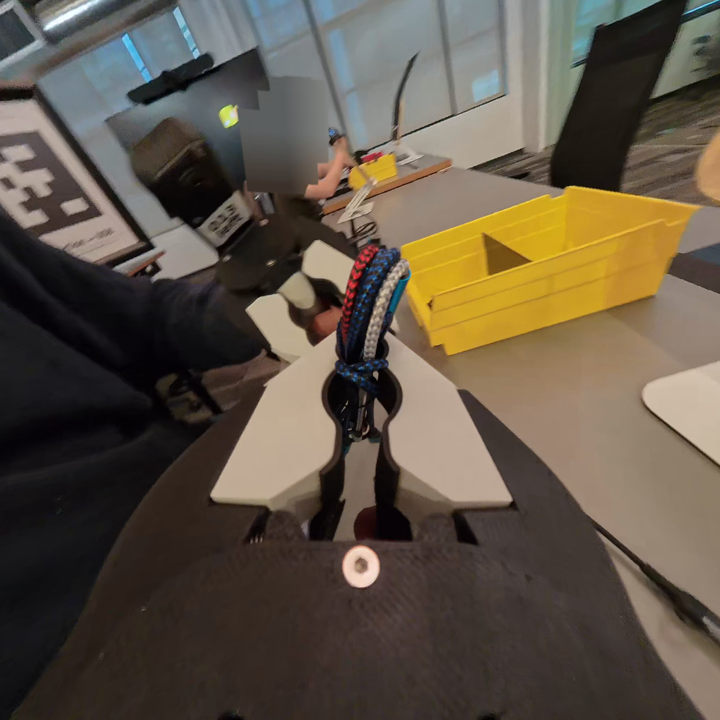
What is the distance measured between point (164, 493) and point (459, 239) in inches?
21.48

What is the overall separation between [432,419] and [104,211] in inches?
33.45

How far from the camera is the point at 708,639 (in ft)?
0.532

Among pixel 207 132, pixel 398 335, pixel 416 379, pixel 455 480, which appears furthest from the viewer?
pixel 207 132

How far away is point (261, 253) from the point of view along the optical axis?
0.744 feet

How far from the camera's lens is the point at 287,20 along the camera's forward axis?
365.1 centimetres

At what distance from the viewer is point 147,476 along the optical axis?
310 millimetres

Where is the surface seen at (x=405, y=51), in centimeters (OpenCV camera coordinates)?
(59.1, -396.2, 388.5)

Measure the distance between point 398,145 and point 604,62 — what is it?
1.295 metres

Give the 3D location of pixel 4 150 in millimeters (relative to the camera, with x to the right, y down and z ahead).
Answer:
(-608, -359, 517)

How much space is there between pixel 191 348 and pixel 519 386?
40.1cm

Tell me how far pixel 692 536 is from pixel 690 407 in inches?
4.53

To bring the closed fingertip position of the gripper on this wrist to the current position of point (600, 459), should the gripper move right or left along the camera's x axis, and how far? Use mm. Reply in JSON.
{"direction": "right", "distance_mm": 198}

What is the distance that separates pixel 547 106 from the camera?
159.64 inches

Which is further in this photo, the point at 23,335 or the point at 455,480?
the point at 23,335

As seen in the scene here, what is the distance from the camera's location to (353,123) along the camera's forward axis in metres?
4.272

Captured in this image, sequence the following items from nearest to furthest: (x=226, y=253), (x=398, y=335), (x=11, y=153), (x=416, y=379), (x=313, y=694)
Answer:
(x=313, y=694), (x=416, y=379), (x=226, y=253), (x=398, y=335), (x=11, y=153)

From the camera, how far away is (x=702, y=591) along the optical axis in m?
0.176

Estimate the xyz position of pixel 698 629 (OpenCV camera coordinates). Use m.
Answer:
(0.185, 0.147, 0.165)

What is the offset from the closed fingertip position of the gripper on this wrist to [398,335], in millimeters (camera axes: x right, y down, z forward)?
(63, -25, 339)

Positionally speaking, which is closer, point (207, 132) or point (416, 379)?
point (416, 379)

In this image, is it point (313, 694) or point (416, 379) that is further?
point (416, 379)

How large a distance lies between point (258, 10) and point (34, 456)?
5483mm

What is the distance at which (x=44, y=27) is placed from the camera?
10.115 feet

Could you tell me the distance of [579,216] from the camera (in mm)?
471

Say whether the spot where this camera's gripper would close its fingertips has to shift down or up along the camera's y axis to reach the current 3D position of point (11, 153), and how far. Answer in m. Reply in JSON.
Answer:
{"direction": "up", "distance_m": 0.343}

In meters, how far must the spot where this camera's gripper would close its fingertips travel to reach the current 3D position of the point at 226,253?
0.153
